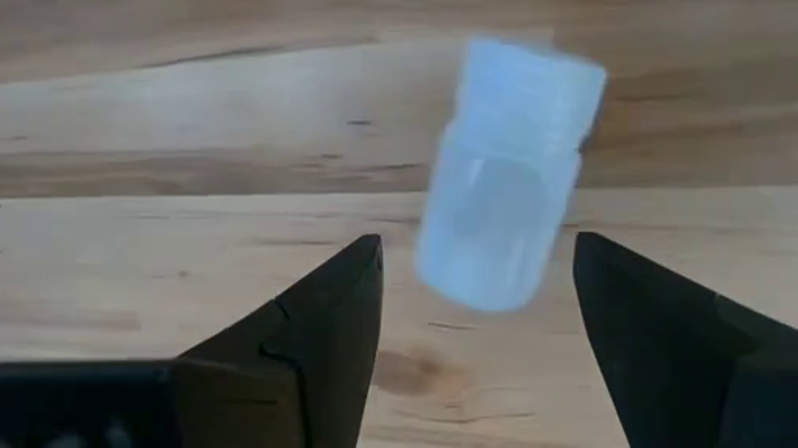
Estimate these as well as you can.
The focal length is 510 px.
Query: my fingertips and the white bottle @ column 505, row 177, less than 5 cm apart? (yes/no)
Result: yes
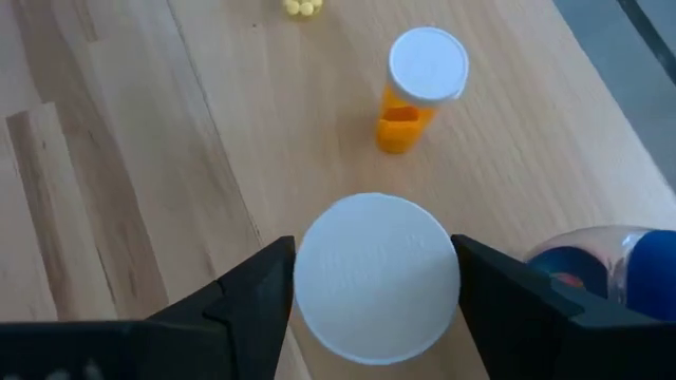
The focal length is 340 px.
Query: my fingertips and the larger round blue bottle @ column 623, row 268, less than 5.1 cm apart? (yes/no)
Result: no
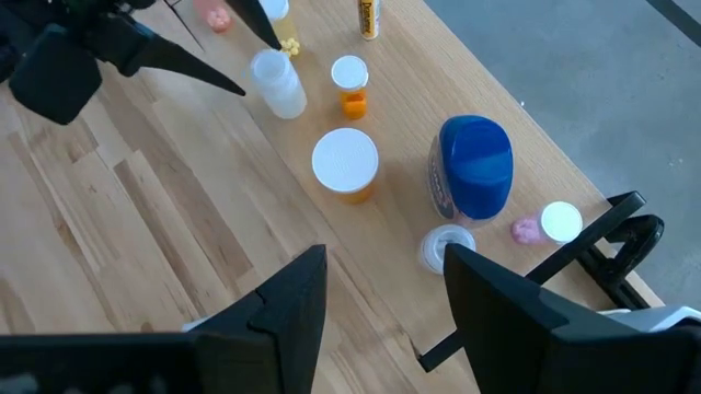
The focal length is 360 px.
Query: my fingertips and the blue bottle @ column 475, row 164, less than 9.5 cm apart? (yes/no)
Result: no
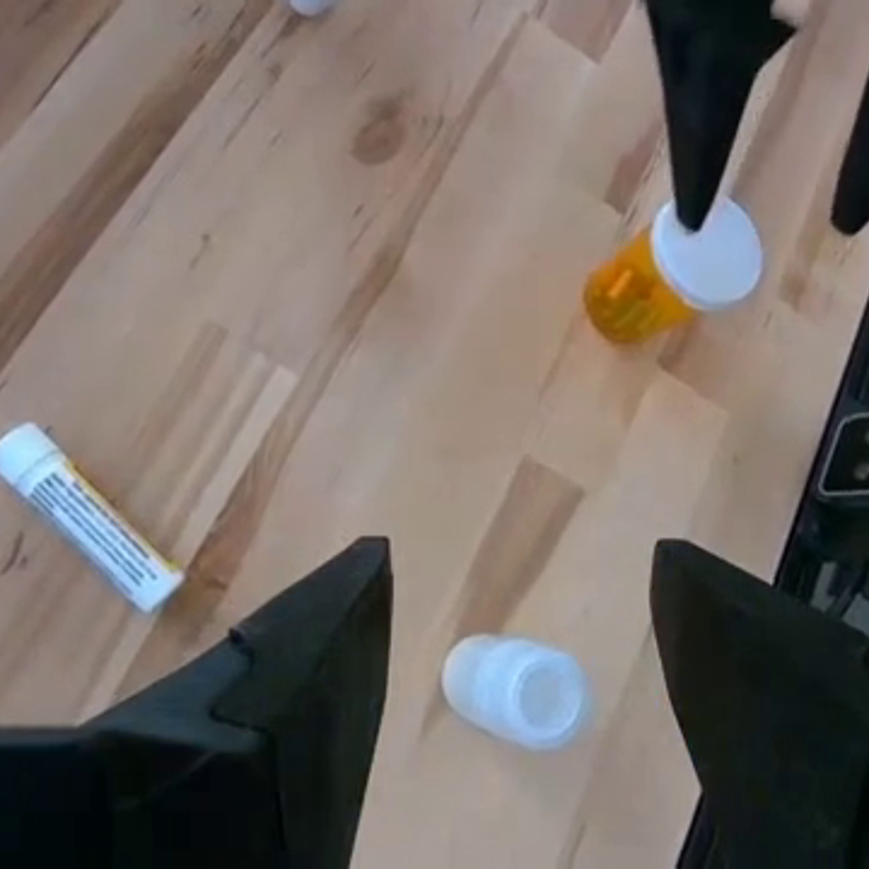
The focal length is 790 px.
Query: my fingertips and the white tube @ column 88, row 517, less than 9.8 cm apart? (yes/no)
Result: no
